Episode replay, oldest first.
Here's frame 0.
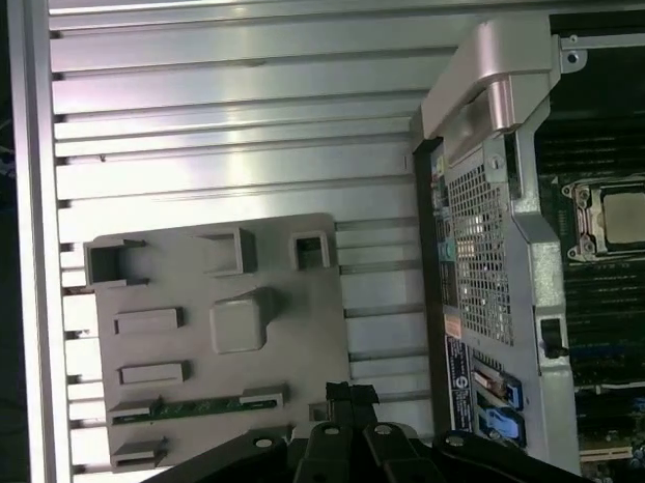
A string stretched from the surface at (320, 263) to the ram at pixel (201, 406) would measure 0.160 m.
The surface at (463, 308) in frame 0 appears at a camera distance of 0.309 m.
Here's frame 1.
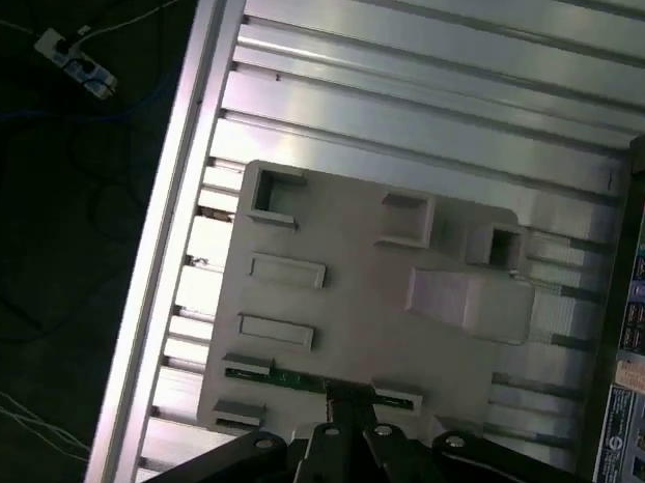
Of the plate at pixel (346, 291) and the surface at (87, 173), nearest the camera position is the plate at pixel (346, 291).
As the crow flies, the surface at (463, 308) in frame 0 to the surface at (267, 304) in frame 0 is 0.152 m.
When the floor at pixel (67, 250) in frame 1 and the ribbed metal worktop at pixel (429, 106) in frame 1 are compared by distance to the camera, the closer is the ribbed metal worktop.
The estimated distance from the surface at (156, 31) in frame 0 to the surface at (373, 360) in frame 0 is 0.365 m.
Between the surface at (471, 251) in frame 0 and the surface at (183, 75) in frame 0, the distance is 0.299 m.
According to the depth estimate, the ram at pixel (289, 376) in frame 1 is 0.299 m from the camera.
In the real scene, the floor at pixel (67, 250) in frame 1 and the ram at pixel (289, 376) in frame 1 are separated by 1.079 m, point to point.
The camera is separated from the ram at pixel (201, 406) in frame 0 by 0.350 m.
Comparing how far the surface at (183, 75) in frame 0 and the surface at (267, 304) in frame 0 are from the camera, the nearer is the surface at (267, 304) in frame 0.
